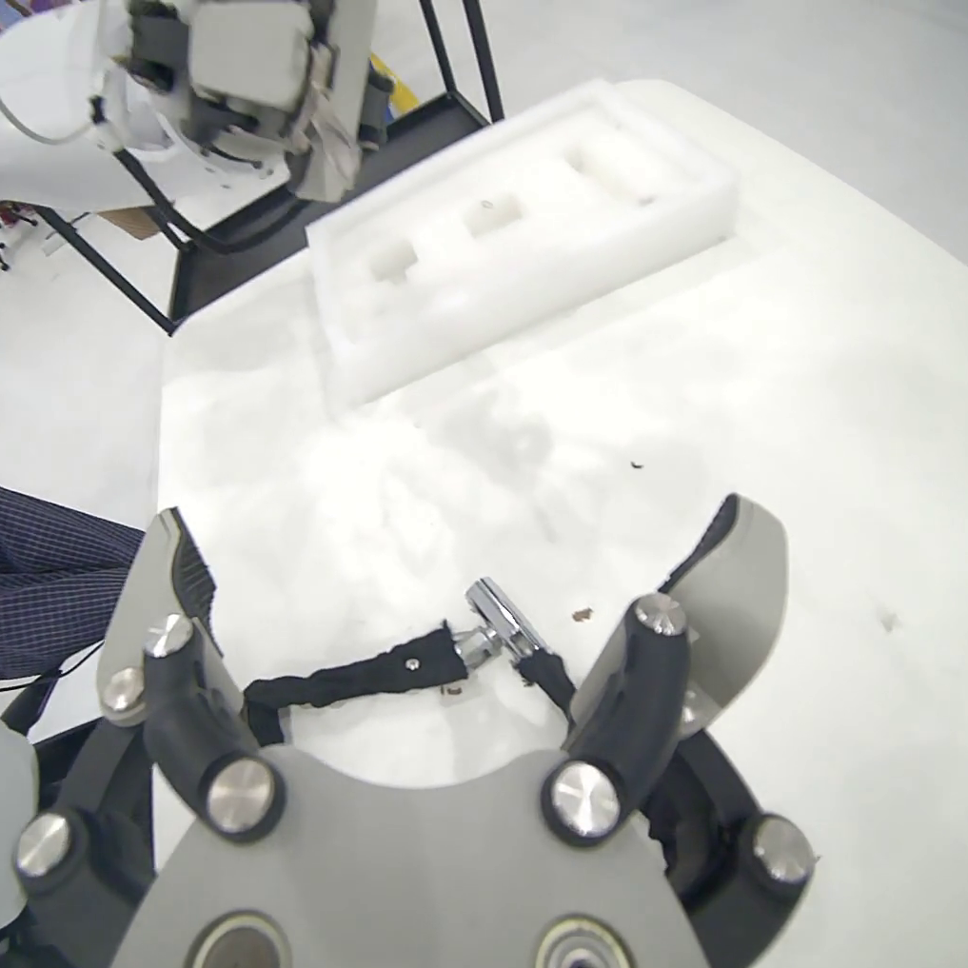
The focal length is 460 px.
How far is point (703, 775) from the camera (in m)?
0.07
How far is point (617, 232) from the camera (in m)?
0.30
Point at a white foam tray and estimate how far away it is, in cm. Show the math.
Position in the image: (524, 268)
Opposite edges: (318, 314), (695, 144)
Size in the image = √((695 - 318)² + (314 - 144)²) = 414 px
True size ≈ 31.0 cm
Depth = focal length · true size / size in the image = 460 · 31.0 / 414 = 34.4 cm
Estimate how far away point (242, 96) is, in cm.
11.1
